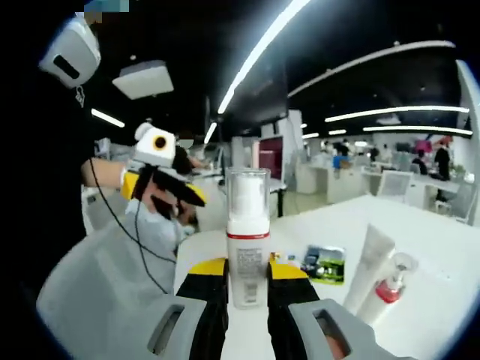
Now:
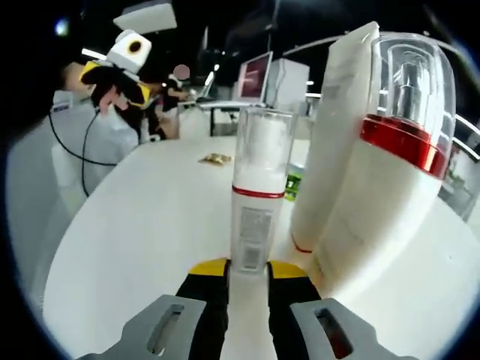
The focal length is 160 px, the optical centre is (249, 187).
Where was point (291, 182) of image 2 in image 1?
[329, 269]
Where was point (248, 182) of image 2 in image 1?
moved
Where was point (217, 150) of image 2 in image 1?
hidden
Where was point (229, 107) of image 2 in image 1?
hidden
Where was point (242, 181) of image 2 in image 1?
moved
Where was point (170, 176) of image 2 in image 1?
hidden
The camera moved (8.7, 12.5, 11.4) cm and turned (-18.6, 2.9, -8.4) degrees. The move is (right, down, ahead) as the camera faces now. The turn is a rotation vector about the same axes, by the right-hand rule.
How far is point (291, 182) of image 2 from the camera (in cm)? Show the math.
Same point in image 1: (329, 269)
Lens distortion: too large to triangulate
Estimated depth ~ 26.9 cm
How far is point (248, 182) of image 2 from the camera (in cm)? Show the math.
Same point in image 1: it moved, so can't triangulate
Estimated depth ~ 7.5 cm
